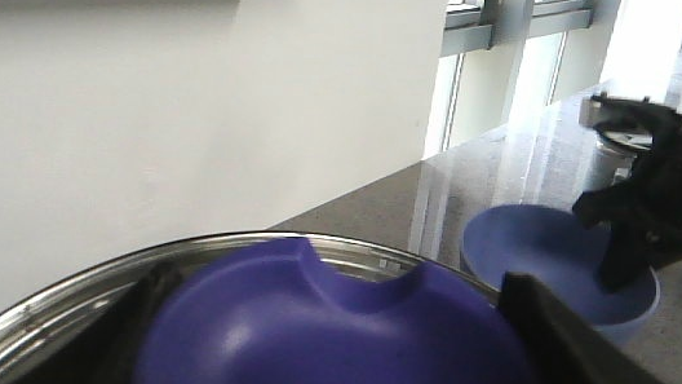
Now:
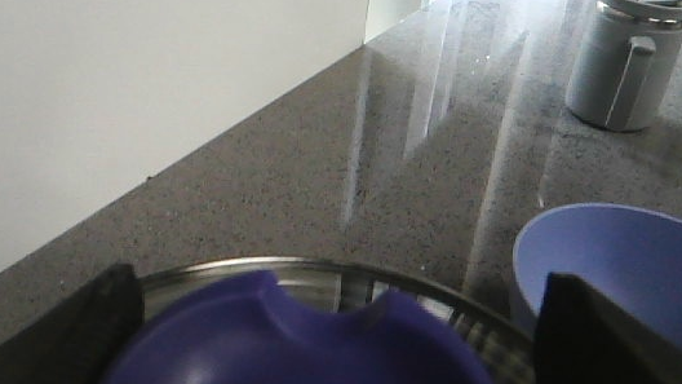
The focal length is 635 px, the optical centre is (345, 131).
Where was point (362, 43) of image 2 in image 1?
[420, 159]
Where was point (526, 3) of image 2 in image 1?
[570, 138]
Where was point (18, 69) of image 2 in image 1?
[191, 154]
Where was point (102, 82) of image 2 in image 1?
[234, 167]
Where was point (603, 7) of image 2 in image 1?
[600, 145]
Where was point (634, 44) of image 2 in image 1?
[617, 173]
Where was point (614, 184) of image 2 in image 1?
hidden
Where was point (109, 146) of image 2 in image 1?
[232, 209]
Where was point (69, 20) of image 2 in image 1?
[221, 128]
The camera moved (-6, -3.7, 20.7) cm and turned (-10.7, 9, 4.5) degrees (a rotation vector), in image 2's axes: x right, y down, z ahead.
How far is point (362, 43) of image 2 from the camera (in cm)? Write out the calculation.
Match in image 1: (420, 159)
Lens distortion: small
Without the rotation = (420, 159) rotated by (10.7, -9, -4.5) degrees = (317, 38)
Shift in x = 317 - 362 = -45 px
Pixels from centre = 317 - 345 = -28 px
Depth = (focal length * move right - pixels from centre * move ahead) / shift = (635 * (-6) - (-28) * 20.7) / (-45) = (-3810 - (-579.6)) / (-45) = -3230.4 / (-45) = 71.8 cm
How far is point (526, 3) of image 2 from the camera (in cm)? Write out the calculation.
Match in image 1: (570, 138)
Lens distortion: small
Without the rotation = (570, 138) rotated by (10.7, -9, -4.5) degrees = (461, 7)
Shift in x = 461 - 526 = -65 px
Pixels from centre = 461 - 345 = 116 px
Depth = (focal length * move right - pixels from centre * move ahead) / shift = (635 * (-6) - 116 * 20.7) / (-65) = (-3810 - 2401.2) / (-65) = -6211.2 / (-65) = 95.6 cm
